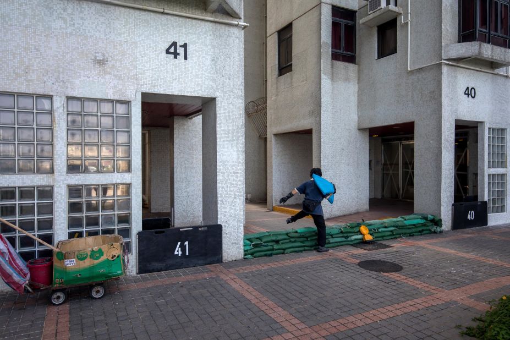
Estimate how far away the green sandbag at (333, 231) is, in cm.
854.7
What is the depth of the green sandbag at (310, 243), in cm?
818.0
